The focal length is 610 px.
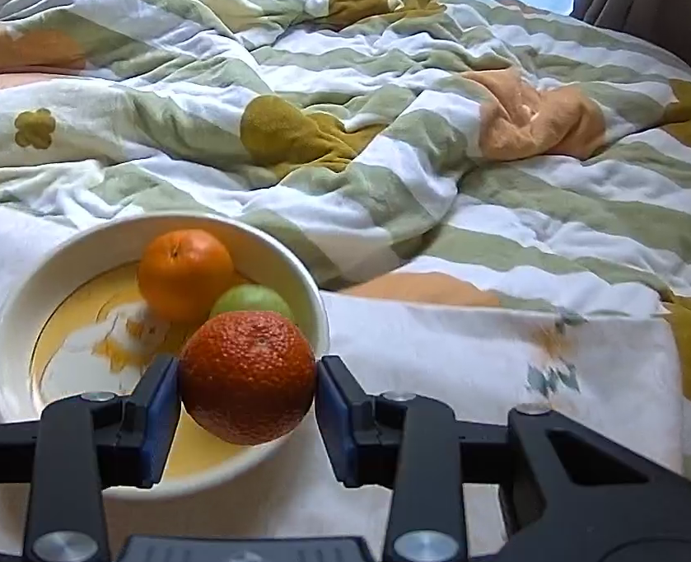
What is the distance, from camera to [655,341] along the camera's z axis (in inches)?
14.51

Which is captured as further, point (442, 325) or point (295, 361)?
point (442, 325)

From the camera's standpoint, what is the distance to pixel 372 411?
0.108 metres

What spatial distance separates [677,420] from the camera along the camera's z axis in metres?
0.330

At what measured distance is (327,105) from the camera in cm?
86.1

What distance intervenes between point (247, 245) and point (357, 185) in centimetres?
27.5

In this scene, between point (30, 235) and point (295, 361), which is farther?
point (30, 235)

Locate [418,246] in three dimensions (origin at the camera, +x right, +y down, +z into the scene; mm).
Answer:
(83, -37, 687)

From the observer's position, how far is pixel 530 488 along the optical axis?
0.078m

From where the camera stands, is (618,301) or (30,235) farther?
(618,301)

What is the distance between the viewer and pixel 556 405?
1.146 ft

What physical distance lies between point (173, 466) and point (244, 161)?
0.510m

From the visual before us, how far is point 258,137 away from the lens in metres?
0.737

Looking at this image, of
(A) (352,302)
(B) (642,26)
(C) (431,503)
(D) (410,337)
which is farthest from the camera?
(B) (642,26)

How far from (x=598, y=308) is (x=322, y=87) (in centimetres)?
52.1

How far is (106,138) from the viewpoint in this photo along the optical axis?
746 mm

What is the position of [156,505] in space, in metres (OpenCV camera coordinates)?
(-0.094, 0.119, 0.294)

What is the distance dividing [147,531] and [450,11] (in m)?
0.991

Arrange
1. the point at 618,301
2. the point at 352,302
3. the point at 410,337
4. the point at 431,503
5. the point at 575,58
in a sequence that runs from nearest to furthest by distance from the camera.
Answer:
the point at 431,503, the point at 410,337, the point at 352,302, the point at 618,301, the point at 575,58

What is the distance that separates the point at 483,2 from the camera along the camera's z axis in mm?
1082

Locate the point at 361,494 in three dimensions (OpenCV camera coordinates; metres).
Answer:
(0.011, 0.112, 0.311)

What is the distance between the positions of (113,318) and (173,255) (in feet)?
0.207

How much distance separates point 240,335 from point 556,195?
0.706 m
